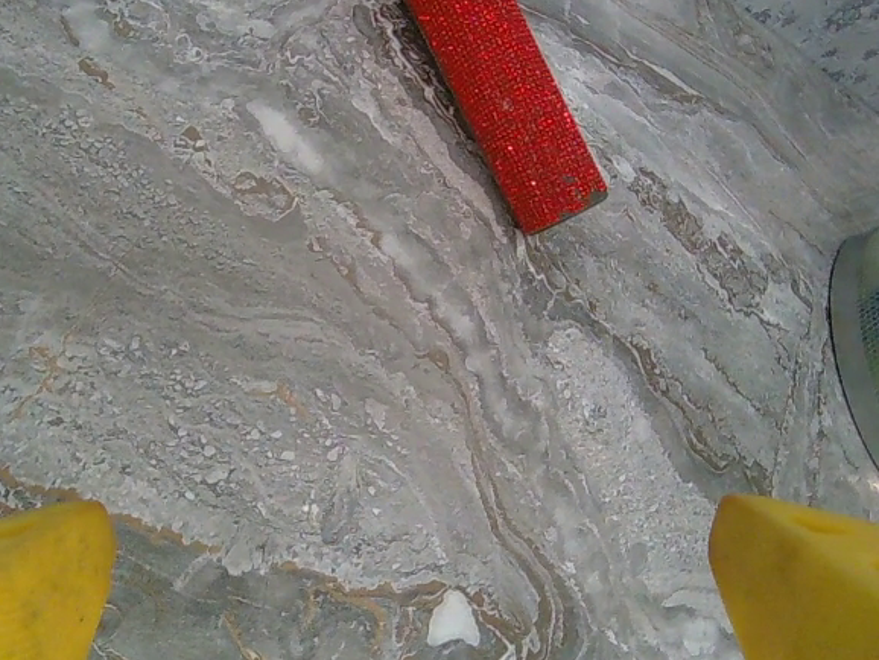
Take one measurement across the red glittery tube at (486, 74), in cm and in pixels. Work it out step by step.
True size ~ 3.6 cm
Edge pixels: (454, 90), (537, 49)
Size in pixels = sqrt((537 - 454)**2 + (90 - 49)**2) = 93 px
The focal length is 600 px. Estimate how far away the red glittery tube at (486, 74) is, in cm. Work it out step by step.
Distance from the camera = focal length * true size / size in pixels = 600 * 3.6 / 93 = 23.2 cm
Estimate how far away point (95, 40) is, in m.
0.188
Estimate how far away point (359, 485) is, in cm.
19.8
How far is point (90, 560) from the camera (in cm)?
8.8
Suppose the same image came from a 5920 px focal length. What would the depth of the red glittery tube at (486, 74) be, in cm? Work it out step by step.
Distance from the camera = focal length * true size / size in pixels = 5920 * 3.6 / 93 = 229.2 cm
